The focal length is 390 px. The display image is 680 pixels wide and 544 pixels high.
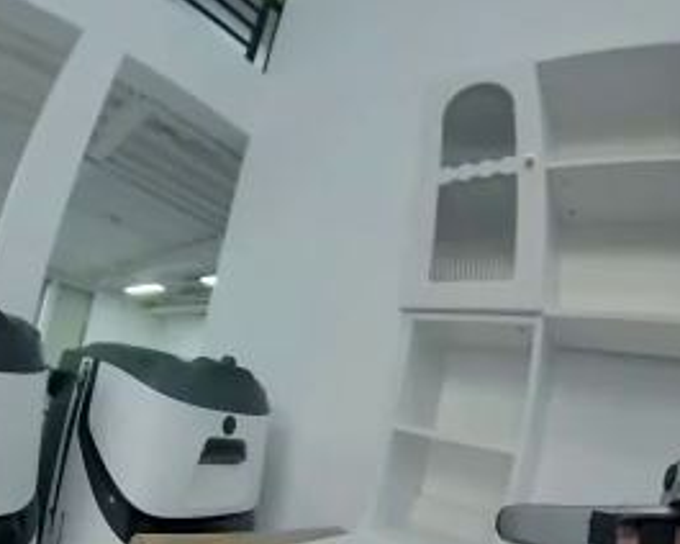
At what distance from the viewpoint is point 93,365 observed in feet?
2.88

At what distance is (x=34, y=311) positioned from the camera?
1.15 meters

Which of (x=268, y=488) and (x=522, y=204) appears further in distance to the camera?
(x=268, y=488)

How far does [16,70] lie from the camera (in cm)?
184.3

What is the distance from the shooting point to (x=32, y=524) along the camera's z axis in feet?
1.73

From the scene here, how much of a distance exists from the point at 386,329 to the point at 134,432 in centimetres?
77.8

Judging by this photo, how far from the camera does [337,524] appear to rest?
998mm

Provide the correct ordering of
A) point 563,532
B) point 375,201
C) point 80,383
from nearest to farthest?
point 563,532 < point 80,383 < point 375,201

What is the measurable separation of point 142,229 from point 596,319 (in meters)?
4.38

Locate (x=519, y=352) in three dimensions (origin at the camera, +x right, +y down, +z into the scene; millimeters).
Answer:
(447, 183, 935)

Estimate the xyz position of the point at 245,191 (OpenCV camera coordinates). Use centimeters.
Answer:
(-46.9, -42.3, 196.1)

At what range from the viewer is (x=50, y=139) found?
1.26 metres

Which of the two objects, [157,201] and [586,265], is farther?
[157,201]

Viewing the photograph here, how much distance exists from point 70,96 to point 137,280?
455.9cm

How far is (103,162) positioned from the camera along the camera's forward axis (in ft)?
9.11

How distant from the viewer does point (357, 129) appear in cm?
161.1

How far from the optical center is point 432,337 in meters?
0.96

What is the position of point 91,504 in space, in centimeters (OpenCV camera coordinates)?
(-57.5, 53.5, 67.4)

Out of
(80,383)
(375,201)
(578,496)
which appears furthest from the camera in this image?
(375,201)

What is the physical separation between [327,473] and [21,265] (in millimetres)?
1317

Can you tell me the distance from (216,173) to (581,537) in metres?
3.13

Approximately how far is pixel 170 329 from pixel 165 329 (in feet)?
0.43

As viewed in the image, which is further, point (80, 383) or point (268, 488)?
point (268, 488)
